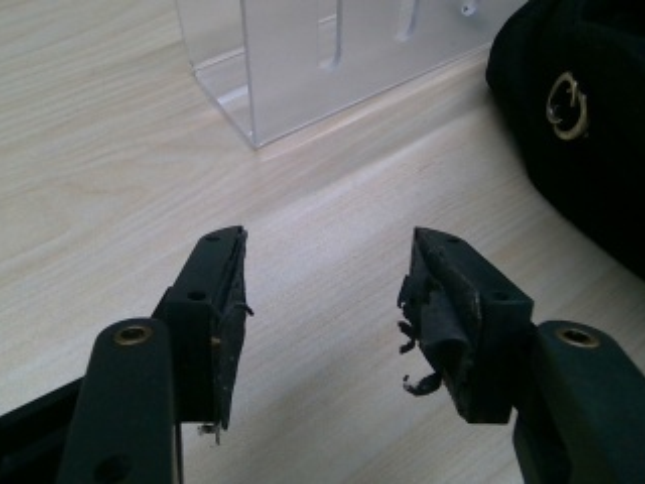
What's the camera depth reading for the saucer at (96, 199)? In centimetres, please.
I don't see the saucer anywhere in the frame.
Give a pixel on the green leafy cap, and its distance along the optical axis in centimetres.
I can't tell, because I don't see any green leafy cap.
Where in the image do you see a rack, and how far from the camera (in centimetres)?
(319, 61), 17.1 centimeters
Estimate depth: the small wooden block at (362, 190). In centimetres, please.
I can't find the small wooden block in this picture.
